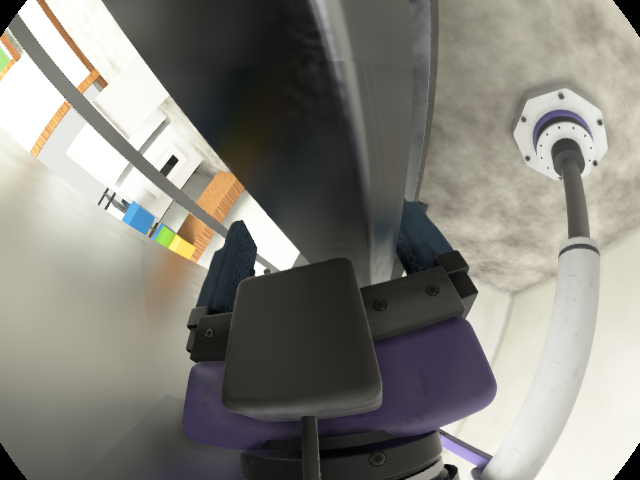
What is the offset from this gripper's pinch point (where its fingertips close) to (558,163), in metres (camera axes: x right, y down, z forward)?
(0.697, -0.207, 0.215)

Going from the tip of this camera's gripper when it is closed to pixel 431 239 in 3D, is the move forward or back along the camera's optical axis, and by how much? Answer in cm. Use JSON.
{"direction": "back", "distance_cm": 6.3}

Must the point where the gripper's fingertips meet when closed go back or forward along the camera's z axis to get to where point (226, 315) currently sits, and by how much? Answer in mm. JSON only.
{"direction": "back", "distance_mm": 80}

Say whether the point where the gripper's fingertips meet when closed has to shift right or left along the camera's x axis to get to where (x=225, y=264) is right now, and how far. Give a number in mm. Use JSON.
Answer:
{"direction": "left", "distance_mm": 48}

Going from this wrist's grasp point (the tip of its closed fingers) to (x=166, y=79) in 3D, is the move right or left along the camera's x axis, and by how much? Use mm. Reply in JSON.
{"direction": "left", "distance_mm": 23}

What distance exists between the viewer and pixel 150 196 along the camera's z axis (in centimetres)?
195.6

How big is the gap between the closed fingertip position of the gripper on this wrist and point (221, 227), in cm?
60.0

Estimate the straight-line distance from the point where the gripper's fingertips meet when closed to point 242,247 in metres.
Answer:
0.05

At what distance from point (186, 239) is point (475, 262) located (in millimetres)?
2689

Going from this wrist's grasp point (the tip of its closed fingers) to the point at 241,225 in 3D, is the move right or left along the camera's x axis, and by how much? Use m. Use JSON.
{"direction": "left", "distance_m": 0.049}

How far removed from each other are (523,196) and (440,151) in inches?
17.66

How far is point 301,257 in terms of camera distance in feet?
4.13

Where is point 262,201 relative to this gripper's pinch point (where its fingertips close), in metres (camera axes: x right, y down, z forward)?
(-0.013, 0.004, -0.092)

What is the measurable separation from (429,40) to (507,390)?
181.0 centimetres

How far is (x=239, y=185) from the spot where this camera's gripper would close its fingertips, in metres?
2.46

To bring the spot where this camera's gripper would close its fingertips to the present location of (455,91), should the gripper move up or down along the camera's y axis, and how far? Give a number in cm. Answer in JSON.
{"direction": "up", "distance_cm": 48.3}

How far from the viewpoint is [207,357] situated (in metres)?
0.07

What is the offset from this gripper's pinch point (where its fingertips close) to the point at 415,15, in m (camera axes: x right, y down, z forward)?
(0.139, -0.300, 0.031)

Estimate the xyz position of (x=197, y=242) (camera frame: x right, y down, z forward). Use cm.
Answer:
(-126.8, 2.6, 213.2)

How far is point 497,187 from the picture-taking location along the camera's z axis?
31.07 inches
